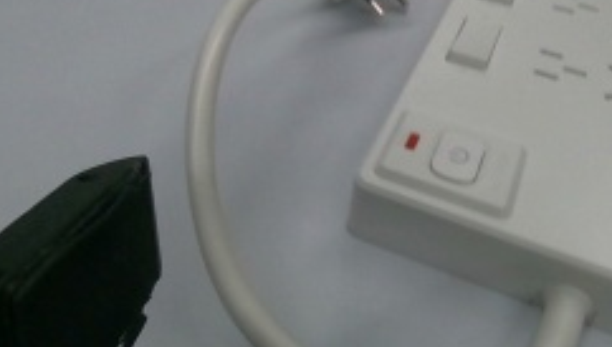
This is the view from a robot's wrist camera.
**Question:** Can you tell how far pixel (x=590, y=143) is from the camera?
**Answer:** ~15.8 cm

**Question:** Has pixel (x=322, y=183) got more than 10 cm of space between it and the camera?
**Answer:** Yes

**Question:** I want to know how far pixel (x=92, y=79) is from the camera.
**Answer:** ~21.5 cm

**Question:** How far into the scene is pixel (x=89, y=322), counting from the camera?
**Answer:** ~7.4 cm

